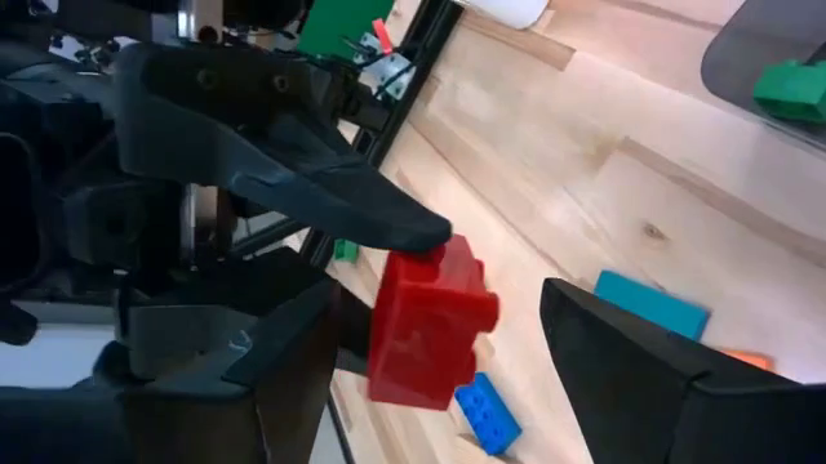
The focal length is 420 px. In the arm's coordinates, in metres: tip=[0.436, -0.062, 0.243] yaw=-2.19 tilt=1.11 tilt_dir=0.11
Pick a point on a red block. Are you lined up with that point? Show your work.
Red block: pixel (426, 324)
Going straight down, the gripper lands at: (761, 351)
Error right in the picture ≈ 0.016 m (measured in the arm's xy plane; from this camera angle, the point appears left of the landing spot)
Error up in the picture ≈ -0.010 m (measured in the arm's xy plane; from this camera angle, the point appears above the landing spot)
Picture right, in the arm's axes = (cos(yaw), sin(yaw)) = (cos(-2.19), sin(-2.19)) = (-0.580, -0.814)
Picture up, in the arm's axes = (-sin(yaw), cos(yaw)) = (0.814, -0.580)
Move = error right * picture right + error up * picture up = 0.016 * (-0.580, -0.814) + (-0.010) * (0.814, -0.580) = (-0.017, -0.007) m
Target = tip + move = (0.436, -0.062) + (-0.017, -0.007) = (0.419, -0.069) m
Length of the move = sqrt((-0.017)^2 + (-0.007)^2) = 0.018 m
Lined up (within 0.02 m)? 0.018 < 0.02, so yes
